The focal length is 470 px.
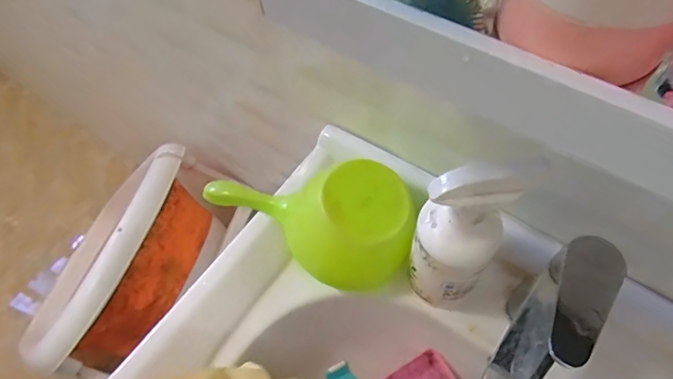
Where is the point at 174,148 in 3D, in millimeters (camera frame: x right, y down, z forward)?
(-284, -72, 825)

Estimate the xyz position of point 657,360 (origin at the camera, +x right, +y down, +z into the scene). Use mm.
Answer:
(302, 161, 443)

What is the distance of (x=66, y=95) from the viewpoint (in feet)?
4.589

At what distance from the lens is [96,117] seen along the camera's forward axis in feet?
4.613

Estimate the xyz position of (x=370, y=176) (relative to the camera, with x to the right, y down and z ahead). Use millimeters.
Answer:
(33, -12, 462)

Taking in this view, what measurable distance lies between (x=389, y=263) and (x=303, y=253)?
8.8cm

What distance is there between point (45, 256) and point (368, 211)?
126.6 centimetres

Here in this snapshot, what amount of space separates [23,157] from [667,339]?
1.614 m

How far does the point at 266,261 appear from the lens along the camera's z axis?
507 mm

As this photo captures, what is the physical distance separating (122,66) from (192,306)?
1004 mm

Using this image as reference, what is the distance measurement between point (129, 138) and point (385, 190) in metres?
1.152

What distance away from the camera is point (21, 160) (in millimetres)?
1424

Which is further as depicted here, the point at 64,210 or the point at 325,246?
the point at 64,210

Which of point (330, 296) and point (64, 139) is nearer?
point (330, 296)

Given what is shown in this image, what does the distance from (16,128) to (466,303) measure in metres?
1.488

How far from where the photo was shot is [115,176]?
1361mm

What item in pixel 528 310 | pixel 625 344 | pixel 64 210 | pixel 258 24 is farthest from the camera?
pixel 64 210

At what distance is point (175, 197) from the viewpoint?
2.740 feet

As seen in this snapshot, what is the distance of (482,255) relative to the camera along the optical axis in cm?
38.5

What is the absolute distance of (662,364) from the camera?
0.443 metres

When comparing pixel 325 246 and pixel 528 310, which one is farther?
pixel 325 246

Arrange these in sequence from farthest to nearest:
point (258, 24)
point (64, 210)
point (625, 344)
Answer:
1. point (64, 210)
2. point (258, 24)
3. point (625, 344)

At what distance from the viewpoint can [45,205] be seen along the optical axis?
4.610 feet
